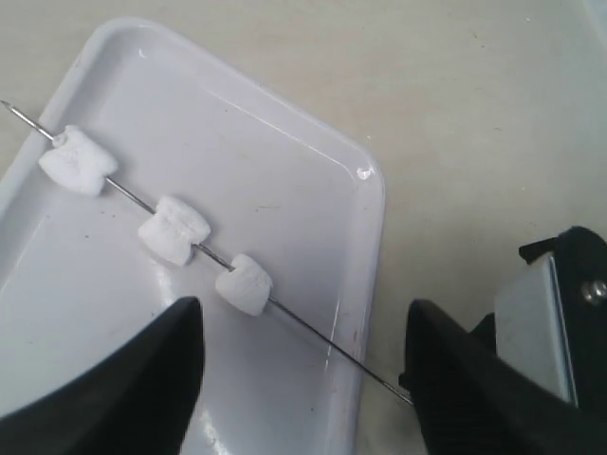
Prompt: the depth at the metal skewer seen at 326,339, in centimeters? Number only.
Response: 25.6

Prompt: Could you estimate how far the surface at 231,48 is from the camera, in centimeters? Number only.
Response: 28.6

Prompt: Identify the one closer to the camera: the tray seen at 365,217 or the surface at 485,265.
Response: tray seen at 365,217

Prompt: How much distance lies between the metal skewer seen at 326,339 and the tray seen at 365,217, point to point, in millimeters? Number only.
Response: 83

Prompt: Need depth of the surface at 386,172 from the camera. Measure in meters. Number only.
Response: 0.329

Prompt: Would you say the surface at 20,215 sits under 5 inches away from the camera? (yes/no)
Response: no

